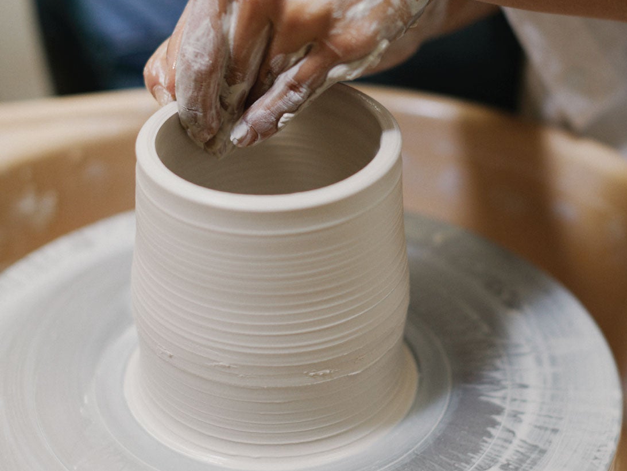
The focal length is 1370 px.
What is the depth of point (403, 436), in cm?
57.4
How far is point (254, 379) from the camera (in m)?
0.537
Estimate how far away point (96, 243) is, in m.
0.680
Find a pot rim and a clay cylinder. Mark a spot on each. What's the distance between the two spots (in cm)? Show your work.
Pot rim: at (271, 200), depth ≈ 51.3 cm
Clay cylinder: at (272, 287), depth ≈ 52.1 cm
Difference across the image ≈ 3.3 cm
Depth difference = 52.1 - 51.3 = 0.8 cm
Straight-line distance = √(difference across the image² + depth difference²) = √(3.3² + 0.8²) = 3.4 cm
